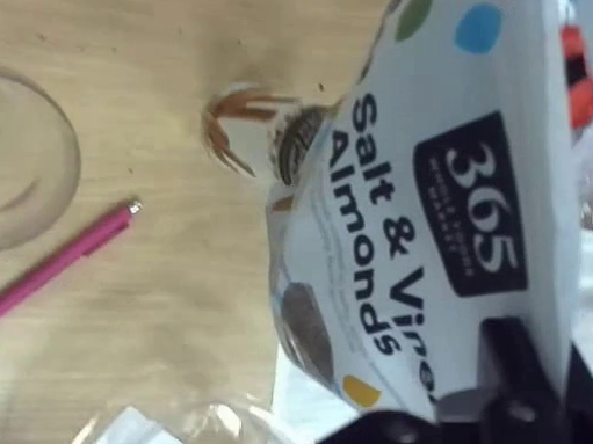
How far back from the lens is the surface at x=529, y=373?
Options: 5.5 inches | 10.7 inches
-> 5.5 inches
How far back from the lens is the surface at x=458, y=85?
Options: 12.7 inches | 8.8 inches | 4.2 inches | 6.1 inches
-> 6.1 inches
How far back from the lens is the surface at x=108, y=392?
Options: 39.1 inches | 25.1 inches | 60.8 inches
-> 25.1 inches
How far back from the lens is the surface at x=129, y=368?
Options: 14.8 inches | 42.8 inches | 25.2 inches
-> 25.2 inches
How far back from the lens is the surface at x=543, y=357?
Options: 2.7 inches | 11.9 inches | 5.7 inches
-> 5.7 inches
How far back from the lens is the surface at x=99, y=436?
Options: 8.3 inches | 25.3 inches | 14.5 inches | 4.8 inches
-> 25.3 inches
